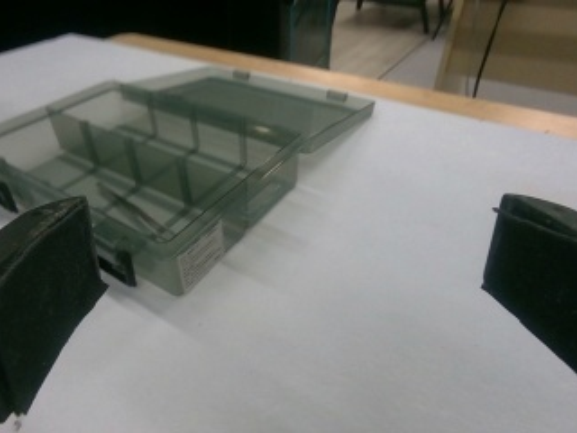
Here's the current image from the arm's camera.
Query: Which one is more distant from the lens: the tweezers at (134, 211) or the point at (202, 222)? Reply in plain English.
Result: Of the two, the tweezers at (134, 211) and the point at (202, 222), the farther is the tweezers at (134, 211).
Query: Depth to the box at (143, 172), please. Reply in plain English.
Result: The camera is separated from the box at (143, 172) by 0.270 meters.
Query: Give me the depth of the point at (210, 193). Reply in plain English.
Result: From the viewpoint of this photo, the point at (210, 193) is 0.244 meters away.
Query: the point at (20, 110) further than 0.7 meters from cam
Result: No.
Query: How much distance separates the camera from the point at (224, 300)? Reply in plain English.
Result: The distance between the camera and the point at (224, 300) comes out to 0.206 meters.
